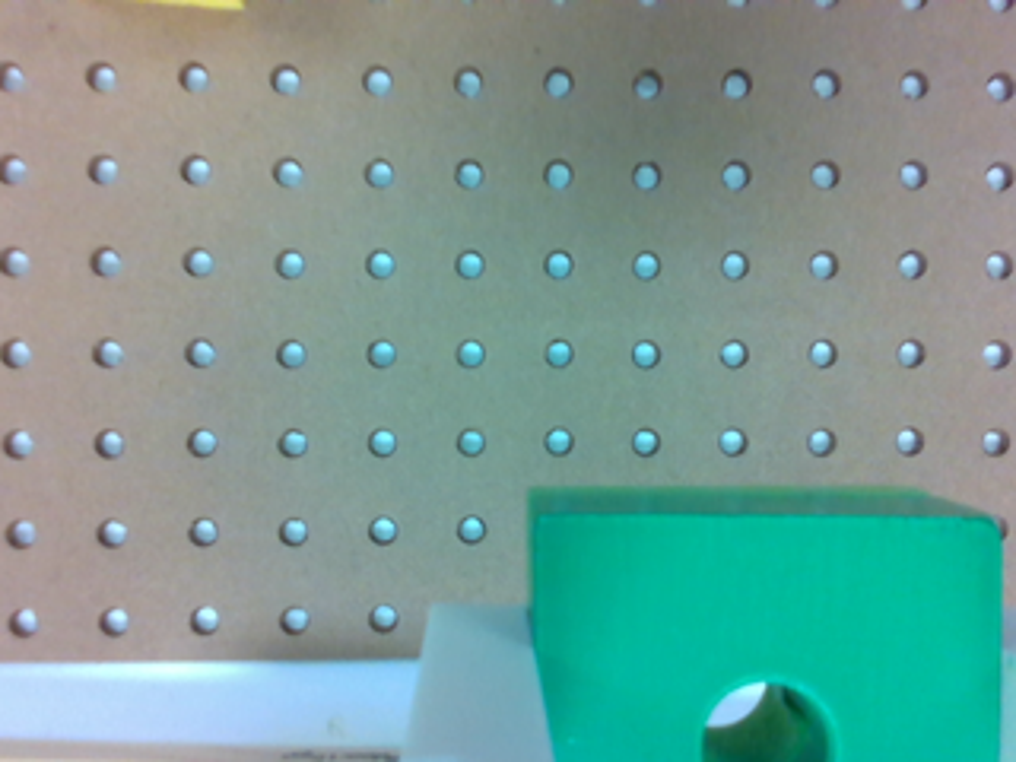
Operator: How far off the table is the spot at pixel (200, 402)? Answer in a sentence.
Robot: Relative to the table, the height of the spot at pixel (200, 402) is 0 millimeters.
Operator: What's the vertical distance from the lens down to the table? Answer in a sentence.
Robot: The lens's height over the table is 269 millimeters.
